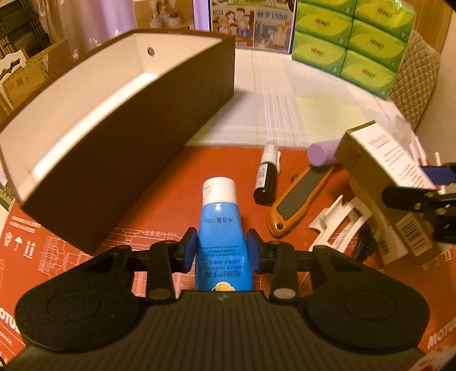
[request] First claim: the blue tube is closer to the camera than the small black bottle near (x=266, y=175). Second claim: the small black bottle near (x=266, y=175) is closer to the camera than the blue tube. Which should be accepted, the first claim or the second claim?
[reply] the first claim
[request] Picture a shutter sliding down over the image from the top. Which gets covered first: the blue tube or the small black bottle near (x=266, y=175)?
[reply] the small black bottle
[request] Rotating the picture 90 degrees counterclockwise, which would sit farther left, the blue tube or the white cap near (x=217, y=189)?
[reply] the white cap
